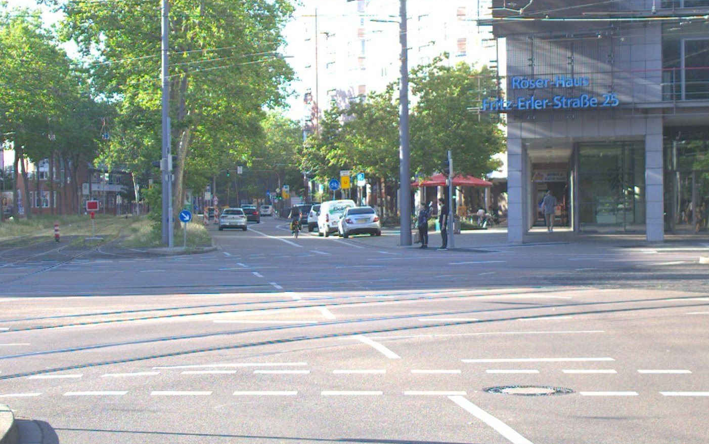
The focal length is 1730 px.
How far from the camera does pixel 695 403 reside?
13702mm

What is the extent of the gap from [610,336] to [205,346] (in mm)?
4634

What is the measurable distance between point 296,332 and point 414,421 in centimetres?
882

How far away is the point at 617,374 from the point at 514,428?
4073mm

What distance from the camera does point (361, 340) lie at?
20.0 metres

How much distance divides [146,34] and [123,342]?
58405 millimetres

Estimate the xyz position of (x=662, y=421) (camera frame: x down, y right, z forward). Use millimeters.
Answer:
(1439, 2236, 12608)

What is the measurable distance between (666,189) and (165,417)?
51798 millimetres

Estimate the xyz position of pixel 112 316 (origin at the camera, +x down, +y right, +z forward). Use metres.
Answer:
(1.35, -3.50, 24.97)

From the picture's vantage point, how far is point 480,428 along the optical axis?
12066 millimetres

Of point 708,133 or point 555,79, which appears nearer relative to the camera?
point 555,79

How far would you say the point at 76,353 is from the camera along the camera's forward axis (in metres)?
19.0

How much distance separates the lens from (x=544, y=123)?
6463cm

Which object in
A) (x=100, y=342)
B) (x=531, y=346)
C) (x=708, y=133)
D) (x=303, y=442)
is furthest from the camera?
(x=708, y=133)

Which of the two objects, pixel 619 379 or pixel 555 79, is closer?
pixel 619 379

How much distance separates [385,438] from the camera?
11.6 m

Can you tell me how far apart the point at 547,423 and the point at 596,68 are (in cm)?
5246

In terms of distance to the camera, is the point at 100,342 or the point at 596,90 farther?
the point at 596,90

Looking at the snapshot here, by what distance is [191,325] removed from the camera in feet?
73.2

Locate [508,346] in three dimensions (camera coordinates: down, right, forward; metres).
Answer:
(1.32, 1.66, 18.67)

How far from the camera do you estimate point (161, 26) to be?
68091 millimetres

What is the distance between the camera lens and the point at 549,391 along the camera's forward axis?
1463cm

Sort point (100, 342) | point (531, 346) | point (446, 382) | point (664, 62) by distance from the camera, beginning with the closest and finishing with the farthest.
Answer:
1. point (446, 382)
2. point (531, 346)
3. point (100, 342)
4. point (664, 62)
